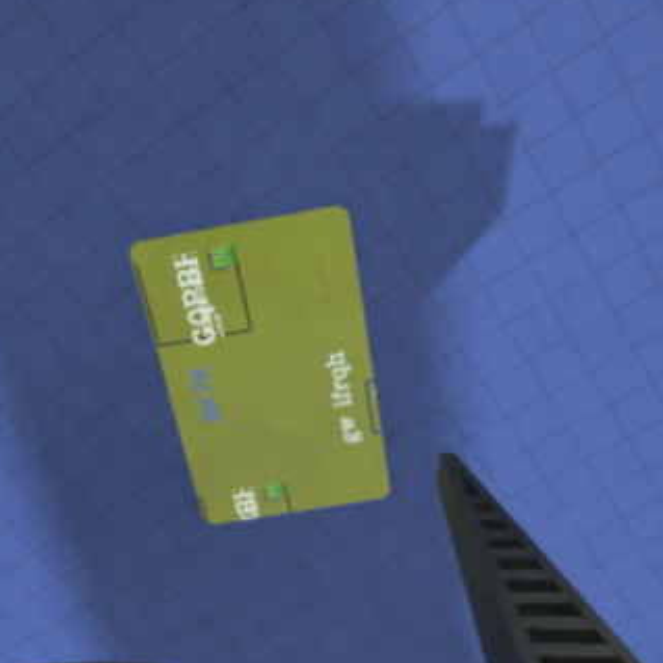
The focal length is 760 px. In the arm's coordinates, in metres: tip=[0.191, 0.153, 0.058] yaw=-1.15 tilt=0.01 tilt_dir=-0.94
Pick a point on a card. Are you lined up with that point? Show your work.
Card: at (267, 362)
Going straight down, the gripper lands at: (213, 361)
Offset right in the image ≈ 0.014 m
Offset up in the image ≈ 0.000 m
Image right, in the arm's axes = (cos(yaw), sin(yaw)) = (cos(-1.15), sin(-1.15)) = (0.408, -0.913)
Image up, in the arm's axes = (-sin(yaw), cos(yaw)) = (0.913, 0.408)
Move = offset right * image right + offset up * image up = 0.014 * (0.408, -0.913) + 0.000 * (0.913, 0.408) = (0.006, -0.013) m
Goal = tip + move = (0.191, 0.153) + (0.006, -0.013) = (0.197, 0.140) m
Length of the move = sqrt(0.006^2 + (-0.013)^2) = 0.014 m
Lined up (within 0.02 m)? 0.014 < 0.02, so yes
